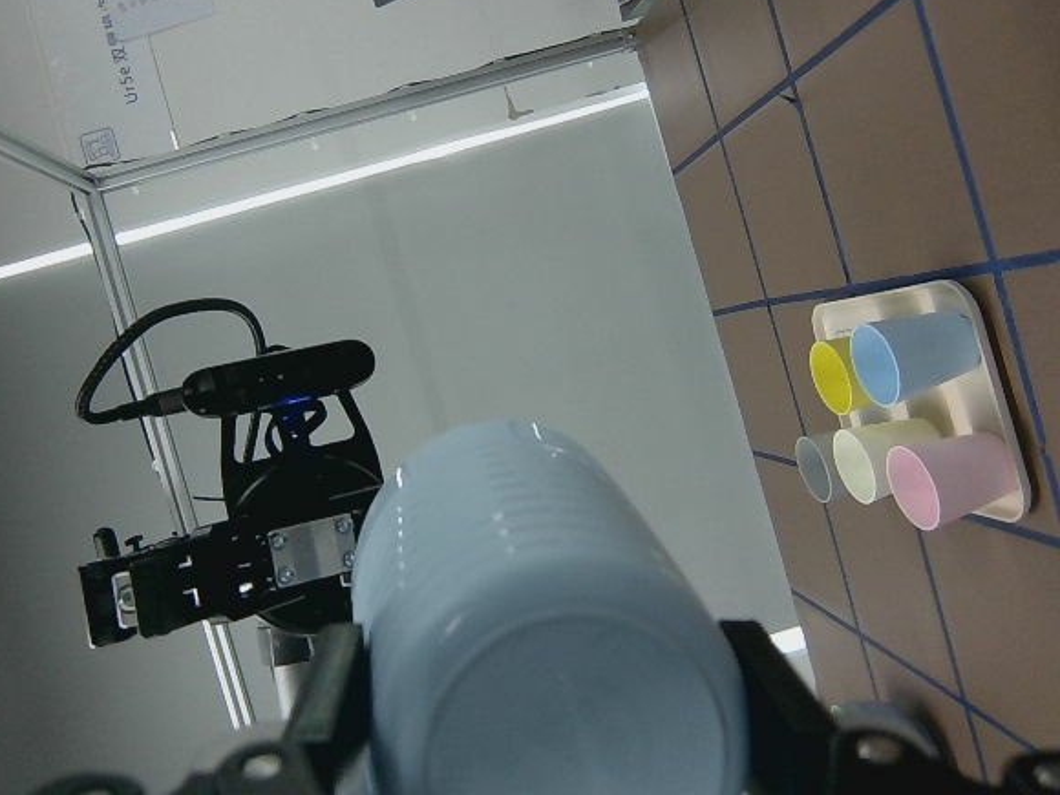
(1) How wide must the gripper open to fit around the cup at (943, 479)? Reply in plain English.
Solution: I'd say 0.063 m.
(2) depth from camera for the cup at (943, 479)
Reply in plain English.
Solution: Looks like 0.709 m.
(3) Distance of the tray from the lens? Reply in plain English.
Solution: It's about 0.767 m away.
